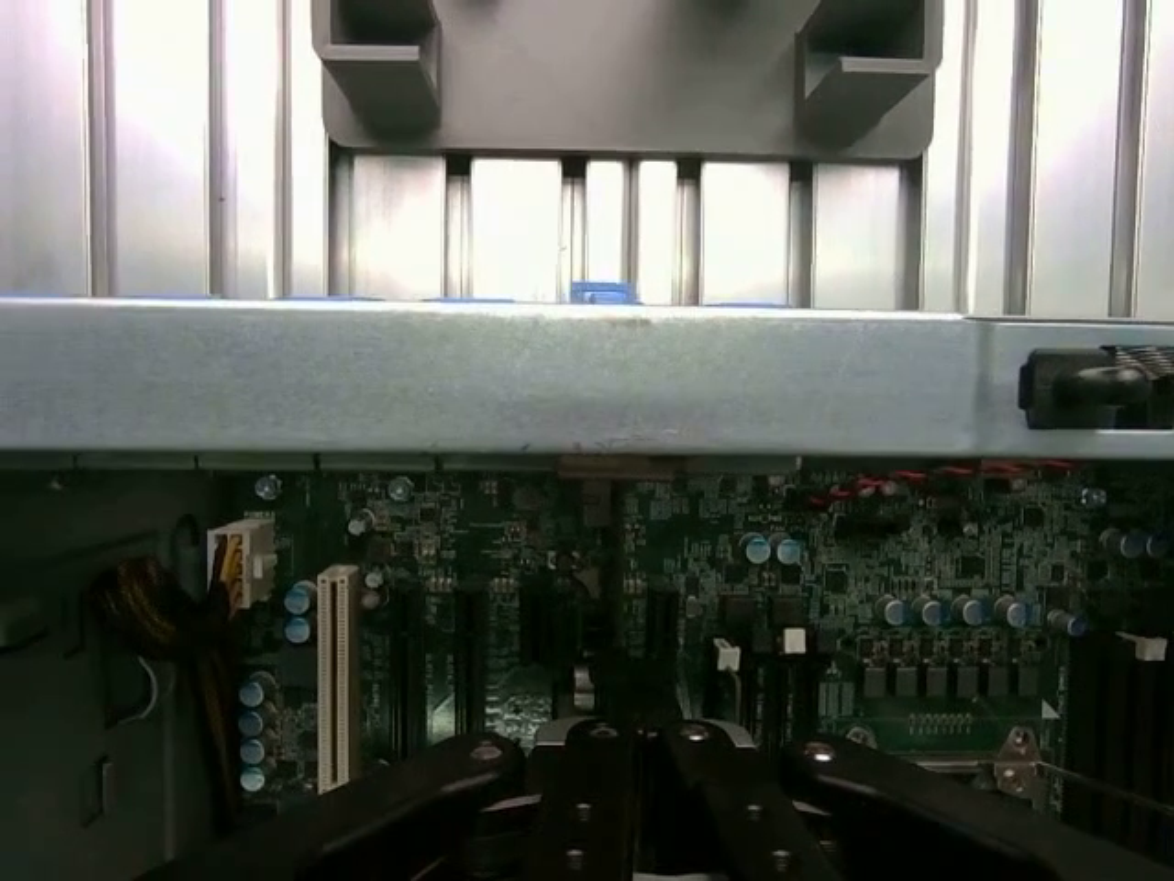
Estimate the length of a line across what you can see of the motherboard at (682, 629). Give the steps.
Real size ≈ 29.8 cm
Endpoints: (239, 642), (1141, 616)
Size in the image = sqrt((1141 - 239)^2 + (642 - 616)^2) = 902 px
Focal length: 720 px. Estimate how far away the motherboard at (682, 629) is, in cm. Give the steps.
Depth = focal length * real size / size in the image = 720 * 29.8 / 902 = 23.8 cm
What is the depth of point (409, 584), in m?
0.23
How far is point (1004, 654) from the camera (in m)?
0.24
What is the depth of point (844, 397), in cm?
8.3
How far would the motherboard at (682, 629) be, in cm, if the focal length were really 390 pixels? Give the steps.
Depth = focal length * real size / size in the image = 390 * 29.8 / 902 = 12.9 cm
